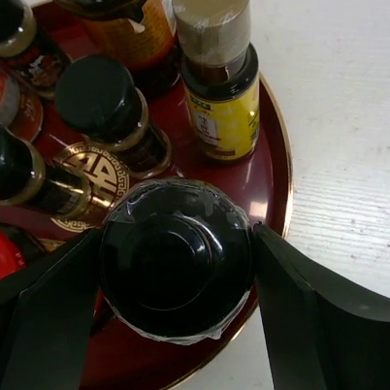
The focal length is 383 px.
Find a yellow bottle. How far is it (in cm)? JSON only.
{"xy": [222, 110], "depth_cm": 18.4}
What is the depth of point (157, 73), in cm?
26.4
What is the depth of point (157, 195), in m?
0.130
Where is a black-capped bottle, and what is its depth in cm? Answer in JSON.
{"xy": [174, 271], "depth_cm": 11.7}
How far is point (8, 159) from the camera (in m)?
0.187
